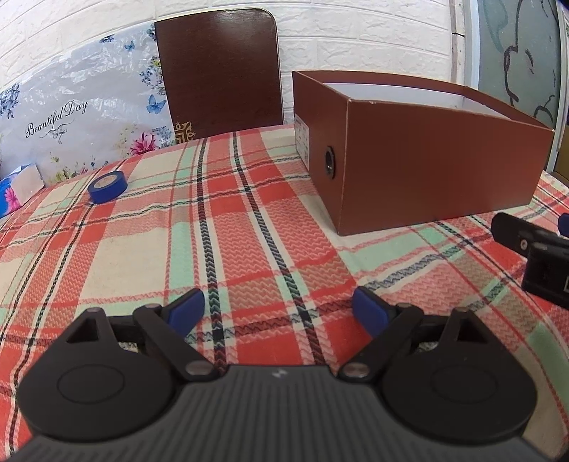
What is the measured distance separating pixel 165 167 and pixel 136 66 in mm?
217

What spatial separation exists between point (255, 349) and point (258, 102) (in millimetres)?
438

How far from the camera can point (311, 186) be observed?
0.27 meters

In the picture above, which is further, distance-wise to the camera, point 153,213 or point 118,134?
point 118,134

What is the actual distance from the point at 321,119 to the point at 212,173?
16.7 centimetres

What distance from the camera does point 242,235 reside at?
21.4 centimetres

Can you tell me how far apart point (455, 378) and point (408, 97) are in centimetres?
37.1

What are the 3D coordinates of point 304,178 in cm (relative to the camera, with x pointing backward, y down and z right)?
(-28.6, -5.6, 3.0)

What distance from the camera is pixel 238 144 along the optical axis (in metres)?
0.38

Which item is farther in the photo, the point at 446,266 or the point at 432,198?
the point at 432,198

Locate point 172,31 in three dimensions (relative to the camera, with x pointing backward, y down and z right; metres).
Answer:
(-0.340, -0.345, -0.182)

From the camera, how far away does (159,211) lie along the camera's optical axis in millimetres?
259

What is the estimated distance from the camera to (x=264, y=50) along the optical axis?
15.74 inches

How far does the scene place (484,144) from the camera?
161 mm

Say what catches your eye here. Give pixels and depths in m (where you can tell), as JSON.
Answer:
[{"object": "plaid cloth", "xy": [249, 231], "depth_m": 0.218}, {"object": "tissue pack", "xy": [20, 188]}]

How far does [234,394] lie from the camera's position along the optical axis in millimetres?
51

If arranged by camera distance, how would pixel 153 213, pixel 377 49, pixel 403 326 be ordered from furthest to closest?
1. pixel 377 49
2. pixel 153 213
3. pixel 403 326

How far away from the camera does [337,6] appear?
0.39 m
